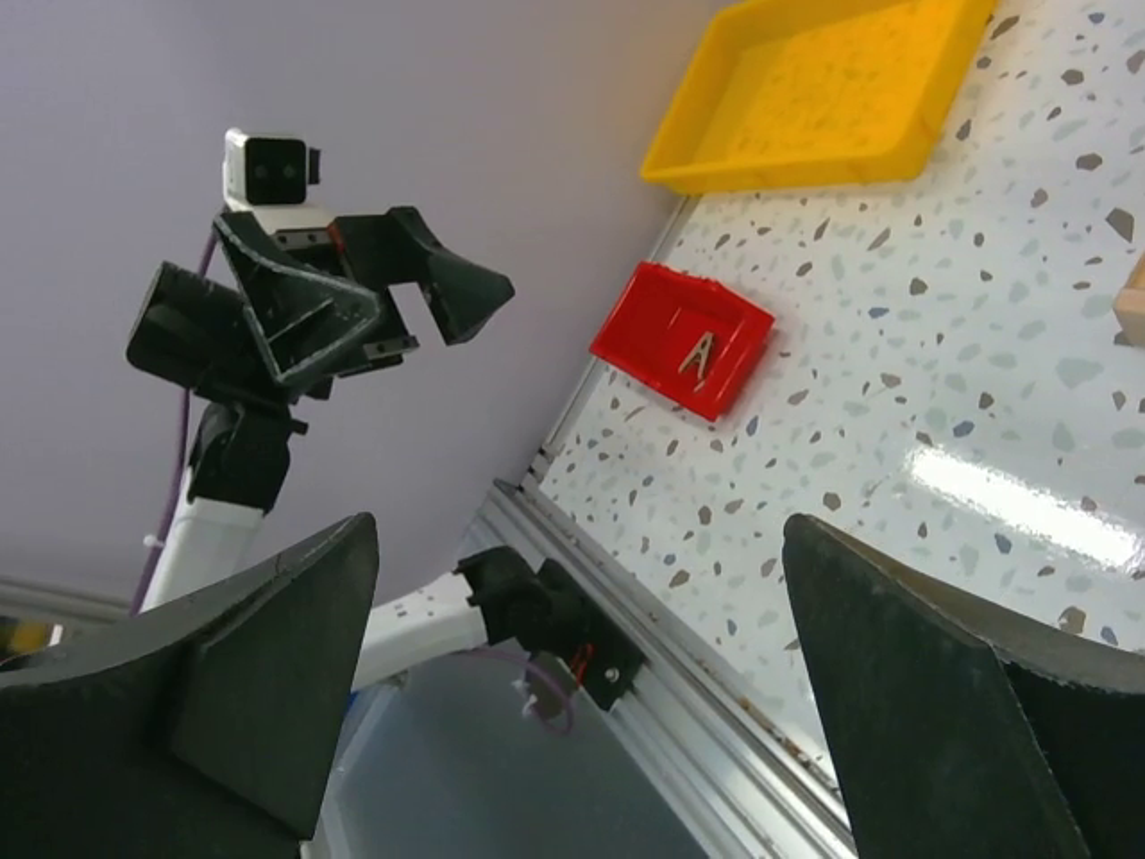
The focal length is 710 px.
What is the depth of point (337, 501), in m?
0.891
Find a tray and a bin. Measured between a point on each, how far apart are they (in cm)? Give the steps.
Tray: pixel (814, 90), depth: about 80.0 cm
Bin: pixel (689, 337), depth: about 79.5 cm
Difference in the image plane: about 32.0 cm
Depth difference = 80.0 - 79.5 = 0.5 cm
Total distance = sqrt(difference in the image plane^2 + depth difference^2) = sqrt(32.0^2 + 0.5^2) = 32.0 cm
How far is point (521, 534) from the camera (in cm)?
90.2
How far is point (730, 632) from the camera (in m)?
0.625
